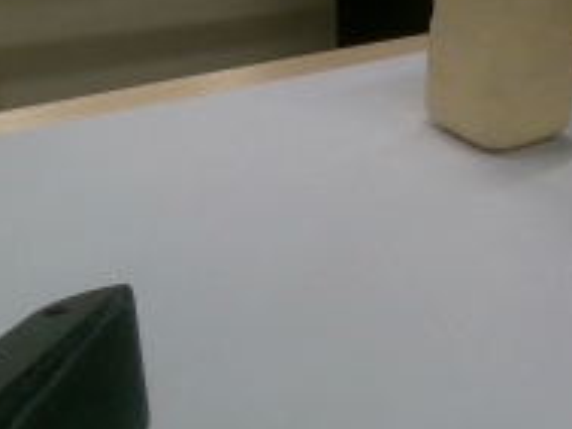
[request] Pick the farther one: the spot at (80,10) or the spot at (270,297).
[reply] the spot at (80,10)
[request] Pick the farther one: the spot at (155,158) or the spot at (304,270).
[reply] the spot at (155,158)
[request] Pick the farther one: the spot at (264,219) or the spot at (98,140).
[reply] the spot at (98,140)
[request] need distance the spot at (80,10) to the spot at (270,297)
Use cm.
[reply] ~141.1 centimetres
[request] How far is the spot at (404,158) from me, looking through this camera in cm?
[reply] ~40.8 centimetres
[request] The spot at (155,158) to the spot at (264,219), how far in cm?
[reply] ~10.0 centimetres
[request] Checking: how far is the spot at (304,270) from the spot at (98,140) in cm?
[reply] ~19.4 centimetres
